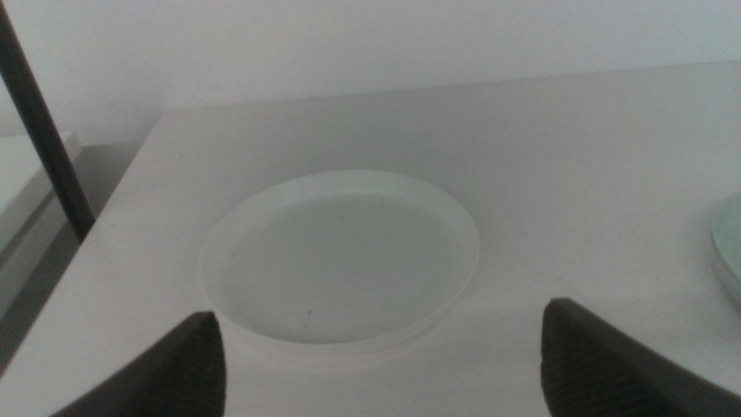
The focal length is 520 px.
Prompt: What depth would a depth sensor at the camera report for the white bowl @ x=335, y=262 in millimeters? Roughly is fine.
Response: roughly 363 millimetres

Prompt: Need depth of the dark upright pole from the camera. Answer in millimeters. Roughly is fine.
Response: roughly 382 millimetres

Prompt: Left of the end effector or right of it, where's the white bowl?
Response: left

Prompt: Quick one: lateral offset from the jaws to the dark upright pole in millimeters? Roughly is fine.
Response: left 242 millimetres

